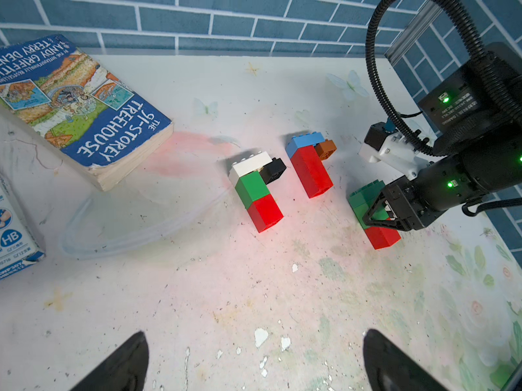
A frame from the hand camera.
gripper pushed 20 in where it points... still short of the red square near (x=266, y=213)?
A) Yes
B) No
B)
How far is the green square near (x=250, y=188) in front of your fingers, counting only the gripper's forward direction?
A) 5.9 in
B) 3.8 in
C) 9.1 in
C)
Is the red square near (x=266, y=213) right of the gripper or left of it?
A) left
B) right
B)
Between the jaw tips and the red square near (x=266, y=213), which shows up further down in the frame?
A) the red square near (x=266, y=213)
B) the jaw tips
B)
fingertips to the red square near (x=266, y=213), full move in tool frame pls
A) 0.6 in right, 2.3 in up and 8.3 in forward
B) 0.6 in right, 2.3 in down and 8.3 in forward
B)
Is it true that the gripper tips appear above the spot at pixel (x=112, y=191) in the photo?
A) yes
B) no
B)
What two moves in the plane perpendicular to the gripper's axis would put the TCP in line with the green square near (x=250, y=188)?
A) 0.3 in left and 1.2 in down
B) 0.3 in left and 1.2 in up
A)
